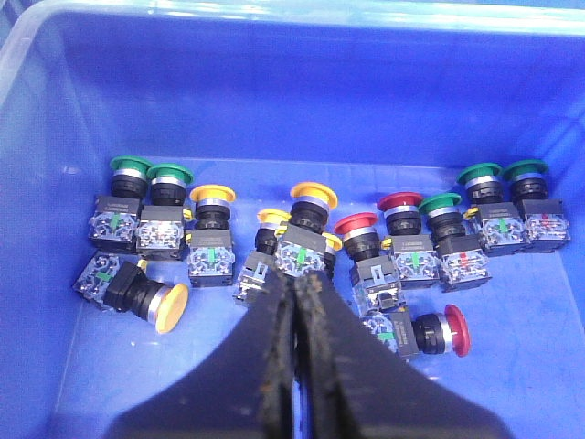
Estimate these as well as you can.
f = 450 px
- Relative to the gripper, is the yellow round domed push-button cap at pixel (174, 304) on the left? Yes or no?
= yes
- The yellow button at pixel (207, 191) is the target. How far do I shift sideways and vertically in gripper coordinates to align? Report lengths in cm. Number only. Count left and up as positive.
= [6.6, -5.1]
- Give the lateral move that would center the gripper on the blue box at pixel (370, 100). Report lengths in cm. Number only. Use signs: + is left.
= -6.5
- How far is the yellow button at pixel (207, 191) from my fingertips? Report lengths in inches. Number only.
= 10.5
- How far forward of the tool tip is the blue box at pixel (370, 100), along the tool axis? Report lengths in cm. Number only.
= 26.0
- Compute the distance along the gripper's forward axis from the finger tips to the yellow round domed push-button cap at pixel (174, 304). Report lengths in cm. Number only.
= 18.5
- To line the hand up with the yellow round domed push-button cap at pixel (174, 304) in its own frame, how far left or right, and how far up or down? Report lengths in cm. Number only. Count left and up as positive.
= [8.4, -11.4]
